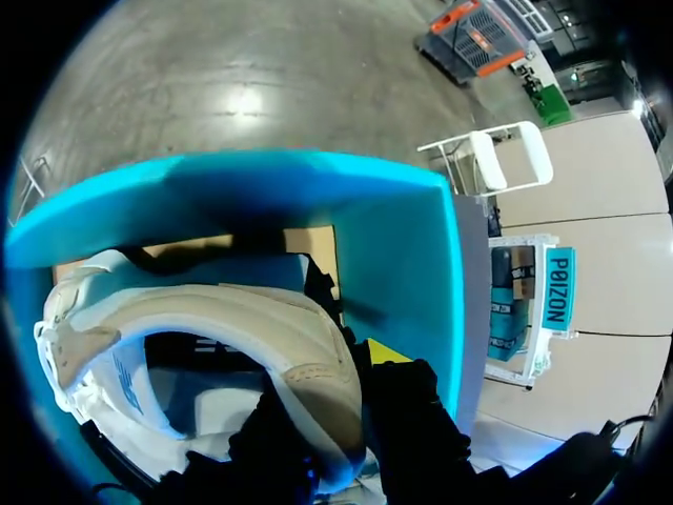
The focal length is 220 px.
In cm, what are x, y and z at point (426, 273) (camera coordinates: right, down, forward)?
(4.0, 0.7, 11.2)

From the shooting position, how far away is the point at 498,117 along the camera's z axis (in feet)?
7.55

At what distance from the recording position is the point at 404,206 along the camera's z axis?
0.12m

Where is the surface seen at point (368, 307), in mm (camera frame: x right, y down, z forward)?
(14, 38, 171)

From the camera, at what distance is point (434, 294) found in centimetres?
10.8

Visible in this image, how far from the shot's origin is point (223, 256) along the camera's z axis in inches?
6.54

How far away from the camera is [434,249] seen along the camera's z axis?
0.10 metres

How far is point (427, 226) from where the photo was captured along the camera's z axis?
10.7 centimetres

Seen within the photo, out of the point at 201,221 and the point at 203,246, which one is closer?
the point at 201,221

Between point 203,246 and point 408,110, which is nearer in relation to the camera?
point 203,246

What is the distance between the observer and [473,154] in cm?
177.4

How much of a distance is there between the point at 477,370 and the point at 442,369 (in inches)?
14.63

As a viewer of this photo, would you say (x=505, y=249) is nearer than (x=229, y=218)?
No

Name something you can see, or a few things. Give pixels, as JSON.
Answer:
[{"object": "shoe", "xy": [243, 327]}]

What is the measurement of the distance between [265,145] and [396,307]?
1.05 meters

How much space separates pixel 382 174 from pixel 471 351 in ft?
1.30

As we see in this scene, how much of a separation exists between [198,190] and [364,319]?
152mm

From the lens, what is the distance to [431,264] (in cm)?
10.8
